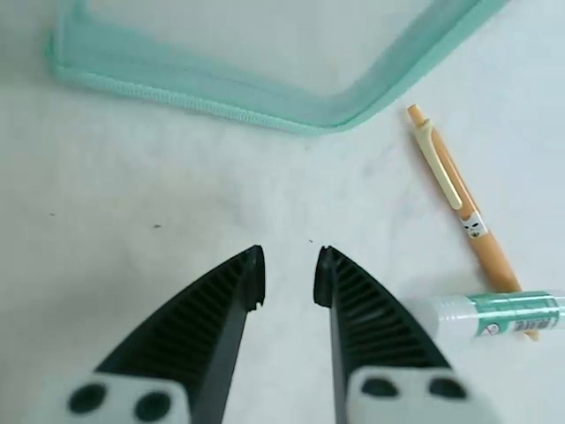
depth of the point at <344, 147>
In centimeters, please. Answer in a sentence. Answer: Relative to the camera, the point at <344, 147> sits at a depth of 22.6cm.
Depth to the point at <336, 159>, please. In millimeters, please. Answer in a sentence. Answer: The distance between the lens and the point at <336, 159> is 222mm.
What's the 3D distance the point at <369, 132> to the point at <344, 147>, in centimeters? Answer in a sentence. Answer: Measured in 3D, the distance from the point at <369, 132> to the point at <344, 147> is 2.1cm.
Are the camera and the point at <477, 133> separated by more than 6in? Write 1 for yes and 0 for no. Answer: 1
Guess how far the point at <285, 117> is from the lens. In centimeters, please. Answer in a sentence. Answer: The z-distance from the camera to the point at <285, 117> is 21.6cm.
